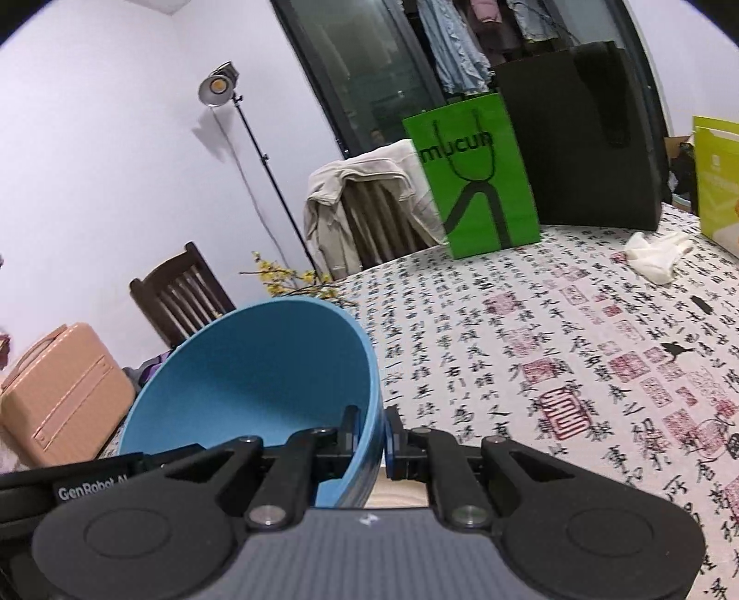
The point at [633, 418] sits 21.7 cm from the camera.
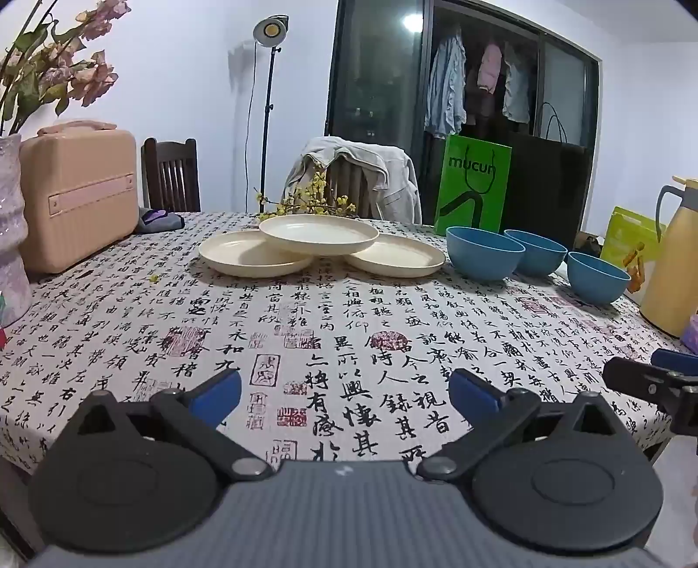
The point at [506, 176] sits 74.9 cm from the camera.
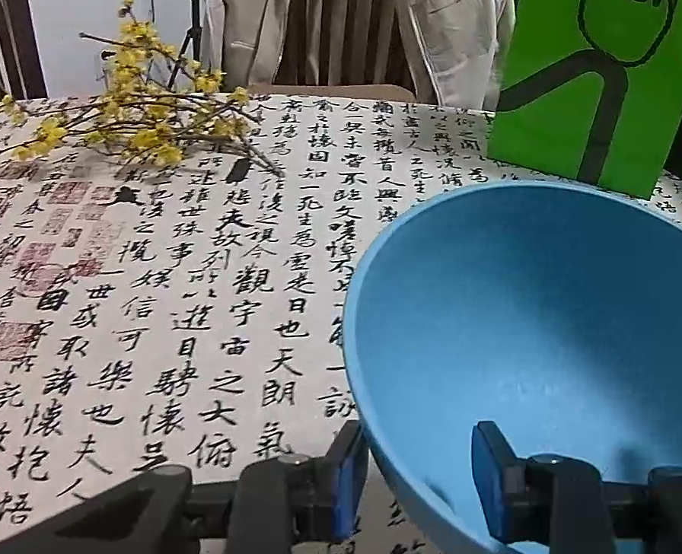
The point at [198, 125] sits 49.6 cm from the camera.
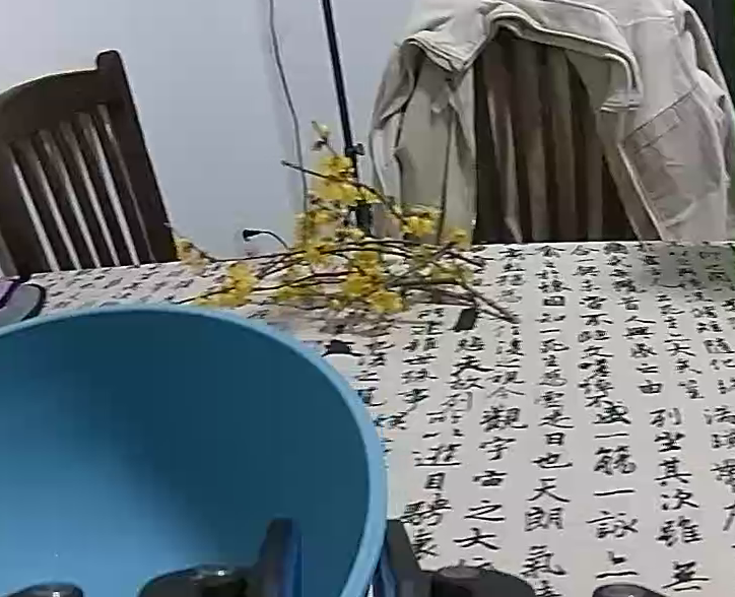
The point at [717, 264] sits 63.3 cm from the camera.
